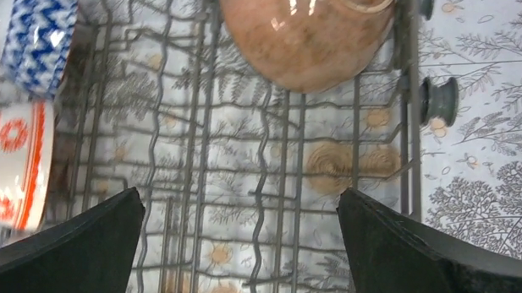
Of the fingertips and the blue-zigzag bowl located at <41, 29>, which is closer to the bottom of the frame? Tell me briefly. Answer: The fingertips are closer to the bottom edge than the blue-zigzag bowl located at <41, 29>.
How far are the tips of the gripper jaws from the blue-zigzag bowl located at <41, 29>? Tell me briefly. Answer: It measures 233 mm.
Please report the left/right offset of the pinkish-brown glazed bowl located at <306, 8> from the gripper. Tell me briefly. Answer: Estimate: 39 mm right.
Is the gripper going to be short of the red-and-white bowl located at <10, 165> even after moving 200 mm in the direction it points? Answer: Nope
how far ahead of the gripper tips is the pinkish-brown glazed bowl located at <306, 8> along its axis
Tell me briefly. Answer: 119 mm in the pointing direction.
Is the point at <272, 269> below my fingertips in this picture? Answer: Yep.
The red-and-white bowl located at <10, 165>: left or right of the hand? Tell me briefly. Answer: Looks like left.
